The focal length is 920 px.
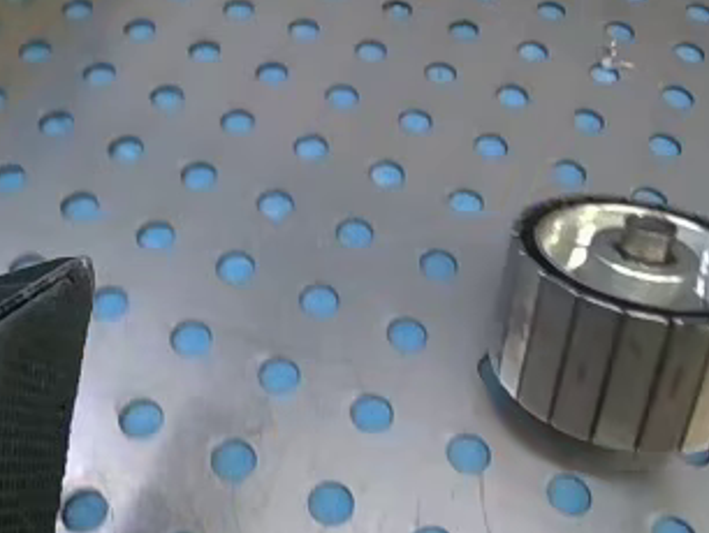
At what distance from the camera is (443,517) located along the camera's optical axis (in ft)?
0.416

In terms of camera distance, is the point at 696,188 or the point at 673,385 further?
the point at 696,188

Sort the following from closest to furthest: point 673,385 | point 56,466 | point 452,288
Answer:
point 56,466, point 673,385, point 452,288

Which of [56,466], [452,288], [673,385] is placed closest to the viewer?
[56,466]

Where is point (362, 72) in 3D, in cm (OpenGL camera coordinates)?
(0.2, 3.8, -17.6)

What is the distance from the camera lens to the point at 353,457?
13.1cm

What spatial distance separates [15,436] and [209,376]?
59mm

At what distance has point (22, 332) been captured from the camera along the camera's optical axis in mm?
79

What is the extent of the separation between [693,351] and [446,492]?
0.038 meters

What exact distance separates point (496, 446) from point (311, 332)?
0.032 metres

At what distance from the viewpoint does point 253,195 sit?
15.6 cm

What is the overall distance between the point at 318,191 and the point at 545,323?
0.052m

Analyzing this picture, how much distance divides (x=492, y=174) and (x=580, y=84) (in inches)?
1.27

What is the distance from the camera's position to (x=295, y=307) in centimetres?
14.4

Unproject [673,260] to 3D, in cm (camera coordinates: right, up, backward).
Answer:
(4.3, 0.1, -12.4)

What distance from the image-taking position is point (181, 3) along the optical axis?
18.4 cm

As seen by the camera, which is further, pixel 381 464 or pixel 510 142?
pixel 510 142

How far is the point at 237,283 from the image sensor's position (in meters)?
0.145

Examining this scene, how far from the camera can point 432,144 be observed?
0.167 m

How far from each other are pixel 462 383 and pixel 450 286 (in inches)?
0.70

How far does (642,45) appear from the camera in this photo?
189 millimetres

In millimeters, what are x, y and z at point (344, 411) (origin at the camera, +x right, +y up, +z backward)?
(-2, -21, -134)

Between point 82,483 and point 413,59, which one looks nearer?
point 82,483
